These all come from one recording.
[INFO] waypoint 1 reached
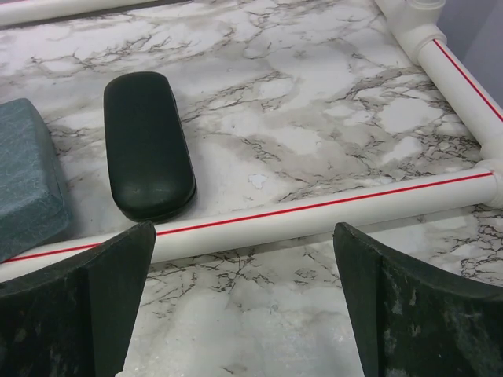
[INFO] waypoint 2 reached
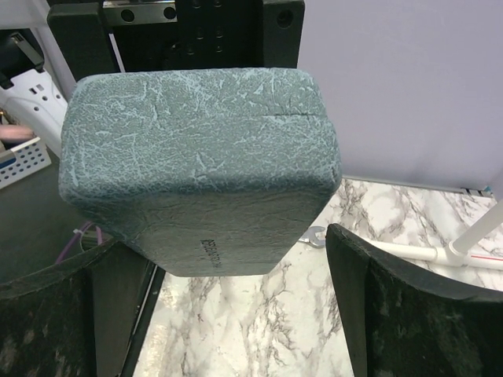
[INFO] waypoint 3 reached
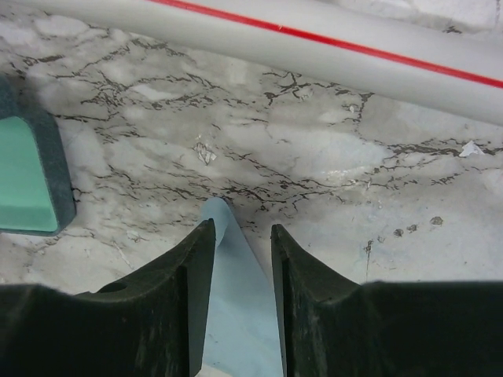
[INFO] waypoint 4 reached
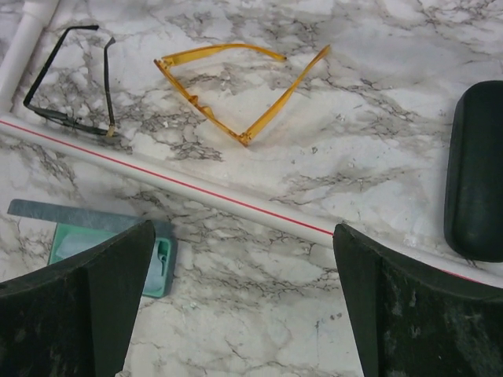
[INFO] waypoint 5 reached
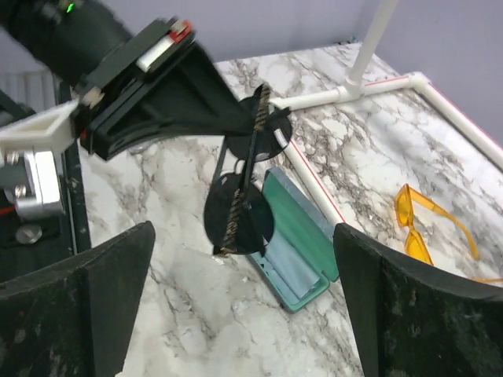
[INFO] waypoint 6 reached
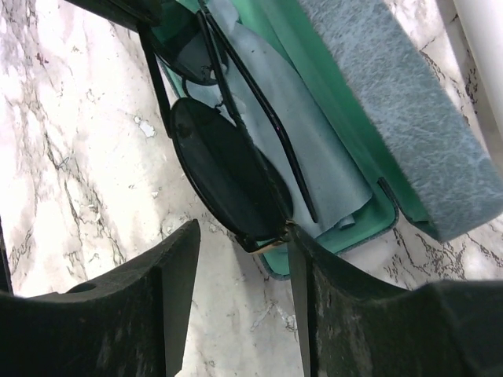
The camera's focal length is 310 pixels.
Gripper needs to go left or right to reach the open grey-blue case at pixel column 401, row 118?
right

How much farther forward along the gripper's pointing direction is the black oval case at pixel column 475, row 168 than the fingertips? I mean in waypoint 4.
102 millimetres

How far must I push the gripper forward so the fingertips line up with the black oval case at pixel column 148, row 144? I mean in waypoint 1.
98 millimetres

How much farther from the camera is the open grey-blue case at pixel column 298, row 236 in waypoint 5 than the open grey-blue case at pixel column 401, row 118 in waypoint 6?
355 millimetres

